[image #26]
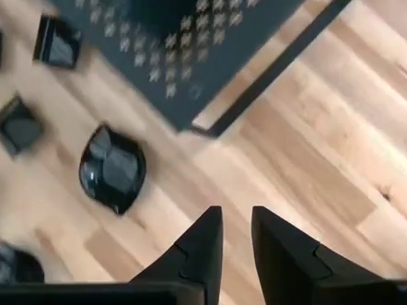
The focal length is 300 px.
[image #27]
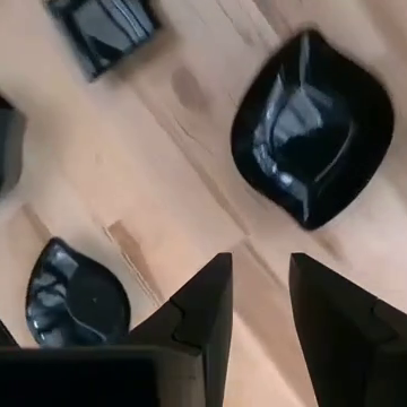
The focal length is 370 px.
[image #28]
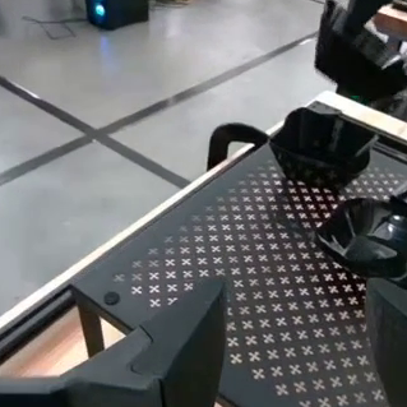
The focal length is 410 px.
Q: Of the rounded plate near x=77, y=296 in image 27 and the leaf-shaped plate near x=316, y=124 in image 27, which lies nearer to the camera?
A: leaf-shaped plate
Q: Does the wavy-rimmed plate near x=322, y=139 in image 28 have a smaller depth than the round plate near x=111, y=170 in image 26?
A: No
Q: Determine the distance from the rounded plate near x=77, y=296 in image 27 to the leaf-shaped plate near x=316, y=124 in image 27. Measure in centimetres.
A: 19.8
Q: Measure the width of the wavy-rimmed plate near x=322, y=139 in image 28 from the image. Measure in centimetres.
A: 9.5
